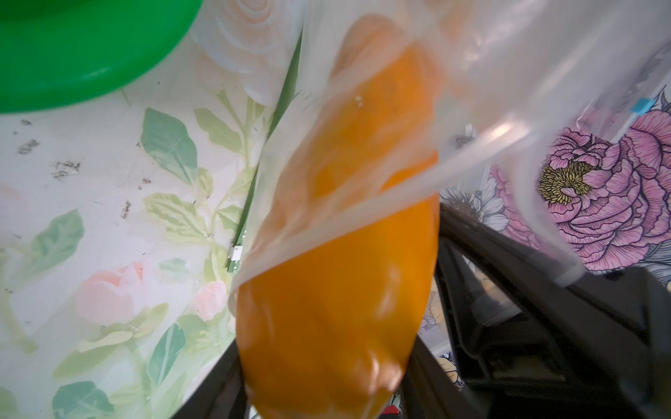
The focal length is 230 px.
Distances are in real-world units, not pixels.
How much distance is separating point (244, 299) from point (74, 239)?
136 millimetres

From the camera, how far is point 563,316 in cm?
8.7

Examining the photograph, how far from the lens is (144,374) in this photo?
19.3cm

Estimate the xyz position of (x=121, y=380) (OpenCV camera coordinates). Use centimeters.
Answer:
(-15.9, 12.8, 18.0)

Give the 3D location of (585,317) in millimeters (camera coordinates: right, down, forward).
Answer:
(97, 41, 88)

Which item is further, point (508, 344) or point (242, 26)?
point (242, 26)

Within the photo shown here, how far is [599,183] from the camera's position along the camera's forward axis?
0.52 metres

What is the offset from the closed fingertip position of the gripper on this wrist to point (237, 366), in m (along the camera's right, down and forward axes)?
(-0.028, -0.003, -0.022)

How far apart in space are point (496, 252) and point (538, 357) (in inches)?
1.57

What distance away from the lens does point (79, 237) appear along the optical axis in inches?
5.59

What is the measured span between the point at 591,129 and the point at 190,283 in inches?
31.50

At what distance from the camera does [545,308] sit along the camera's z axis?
0.09 m

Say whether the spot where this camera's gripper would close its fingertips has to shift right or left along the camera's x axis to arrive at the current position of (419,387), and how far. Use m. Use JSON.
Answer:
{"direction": "right", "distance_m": 0.027}

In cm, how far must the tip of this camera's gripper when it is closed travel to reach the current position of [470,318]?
8.3

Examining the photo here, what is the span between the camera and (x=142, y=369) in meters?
0.19

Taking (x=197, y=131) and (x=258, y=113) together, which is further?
(x=258, y=113)

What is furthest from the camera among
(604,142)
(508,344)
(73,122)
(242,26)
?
(604,142)

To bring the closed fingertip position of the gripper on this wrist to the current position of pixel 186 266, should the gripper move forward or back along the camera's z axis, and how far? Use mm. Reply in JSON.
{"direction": "forward", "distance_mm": 102}

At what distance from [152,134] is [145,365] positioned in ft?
0.57

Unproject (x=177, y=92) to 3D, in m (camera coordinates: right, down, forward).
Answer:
(-0.105, -0.072, 0.164)

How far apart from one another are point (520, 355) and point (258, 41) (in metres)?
0.26

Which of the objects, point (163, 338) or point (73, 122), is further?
point (163, 338)

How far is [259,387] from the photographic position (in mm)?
71

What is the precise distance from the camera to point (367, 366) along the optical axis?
7.0 cm

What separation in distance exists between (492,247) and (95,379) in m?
0.27

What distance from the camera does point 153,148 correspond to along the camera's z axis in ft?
0.53

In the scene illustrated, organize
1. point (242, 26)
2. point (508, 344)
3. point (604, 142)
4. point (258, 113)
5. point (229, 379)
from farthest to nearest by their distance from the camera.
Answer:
point (604, 142) → point (258, 113) → point (242, 26) → point (508, 344) → point (229, 379)
